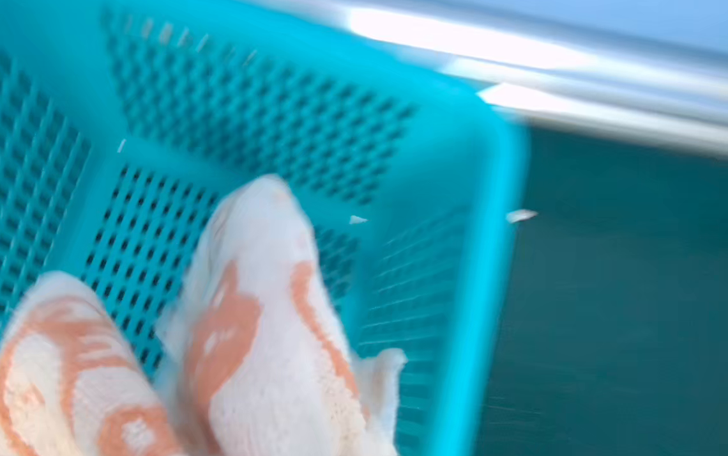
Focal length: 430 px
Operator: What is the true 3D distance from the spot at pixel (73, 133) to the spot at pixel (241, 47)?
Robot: Around 13.0 centimeters
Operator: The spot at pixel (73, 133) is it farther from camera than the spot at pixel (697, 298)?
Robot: No
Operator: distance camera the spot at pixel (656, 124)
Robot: Around 32.0 centimeters
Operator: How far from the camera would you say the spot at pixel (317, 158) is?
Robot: Around 27.0 centimeters
